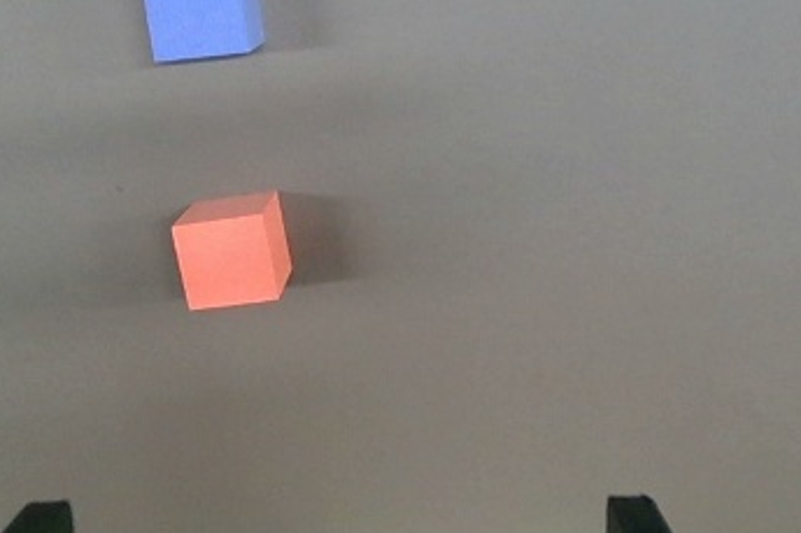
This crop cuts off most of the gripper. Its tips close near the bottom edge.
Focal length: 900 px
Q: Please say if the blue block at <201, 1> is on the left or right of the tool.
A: In the photo, the blue block at <201, 1> is found to the left of the gripper.
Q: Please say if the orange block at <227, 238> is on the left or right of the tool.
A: In the photo, the orange block at <227, 238> is found to the left of the gripper.
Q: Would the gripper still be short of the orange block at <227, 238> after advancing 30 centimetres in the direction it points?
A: yes
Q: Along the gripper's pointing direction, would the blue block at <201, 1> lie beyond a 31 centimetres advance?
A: yes
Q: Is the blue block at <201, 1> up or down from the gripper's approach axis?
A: In the gripper's own frame, pointing straight at the blue block at <201, 1> requires the gripper to move up.
